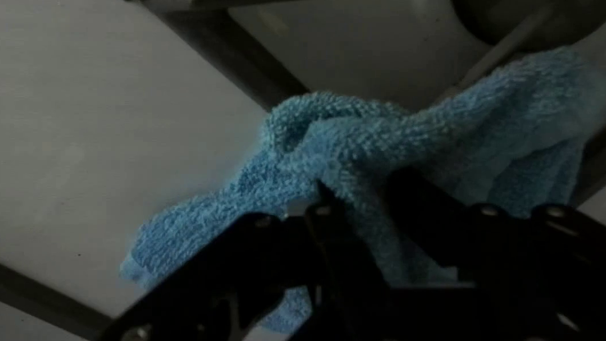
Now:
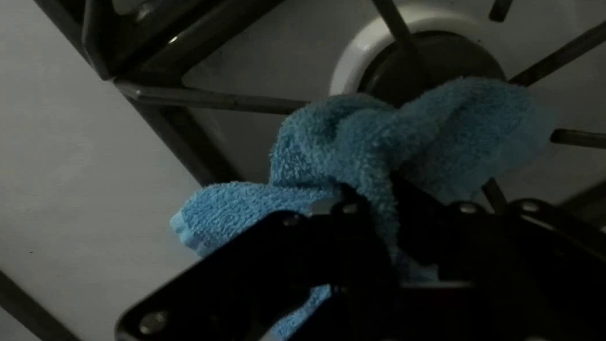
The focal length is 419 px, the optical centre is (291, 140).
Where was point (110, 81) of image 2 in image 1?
[134, 1]
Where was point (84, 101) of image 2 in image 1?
[104, 39]
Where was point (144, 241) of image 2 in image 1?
hidden
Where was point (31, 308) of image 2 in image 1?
[95, 319]
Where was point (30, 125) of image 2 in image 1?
[38, 89]
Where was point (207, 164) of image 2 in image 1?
[285, 89]
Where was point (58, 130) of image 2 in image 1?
[76, 88]
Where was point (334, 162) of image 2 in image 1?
moved
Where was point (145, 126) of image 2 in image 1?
[191, 57]
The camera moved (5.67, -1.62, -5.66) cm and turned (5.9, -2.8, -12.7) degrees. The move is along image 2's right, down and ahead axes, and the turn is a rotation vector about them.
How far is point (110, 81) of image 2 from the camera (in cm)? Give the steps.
Match in image 1: (134, 1)
Lens distortion: small
Corrected for the turn = (134, 1) rotated by (-5.9, 2.8, 12.7) degrees = (189, 22)
Shift in x = 189 − 110 = 79 px
Pixels from centre = 189 − 291 = -102 px
Depth = (focal length × move right − pixels from centre × move ahead) / shift = (419 × 5.67 − (-102) × (-5.66)) / 79 = (2375.73 − 577.32) / 79 = 1798.41 / 79 = 22.8 cm
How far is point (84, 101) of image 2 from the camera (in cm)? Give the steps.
Match in image 1: (104, 39)
Lens distortion: small
Corrected for the turn = (104, 39) rotated by (-5.9, 2.8, 12.7) degrees = (153, 50)
Shift in x = 153 − 84 = 69 px
Pixels from centre = 153 − 291 = -138 px
Depth = (focal length × move right − pixels from centre × move ahead) / shift = (419 × 5.67 − (-138) × (-5.66)) / 69 = (2375.73 − 781.08) / 69 = 1594.65 / 69 = 23.1 cm
